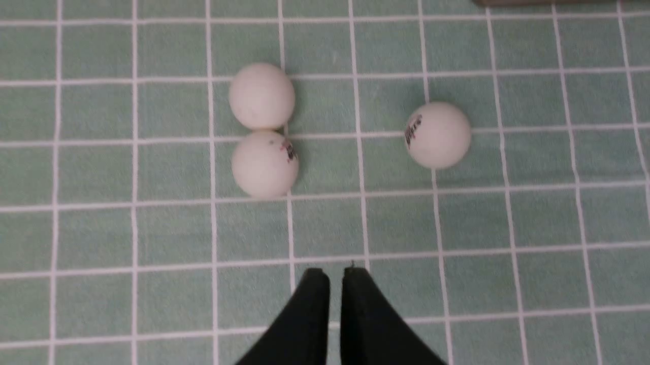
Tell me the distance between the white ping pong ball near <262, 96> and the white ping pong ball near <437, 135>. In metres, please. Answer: Approximately 0.105m.
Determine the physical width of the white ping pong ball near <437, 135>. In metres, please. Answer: Approximately 0.039m.
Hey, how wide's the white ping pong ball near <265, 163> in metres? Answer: Approximately 0.039m.
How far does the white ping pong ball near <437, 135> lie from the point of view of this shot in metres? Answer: Approximately 0.267m.
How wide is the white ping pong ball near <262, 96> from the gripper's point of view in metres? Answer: Approximately 0.039m.
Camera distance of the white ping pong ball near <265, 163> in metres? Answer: Approximately 0.259m.
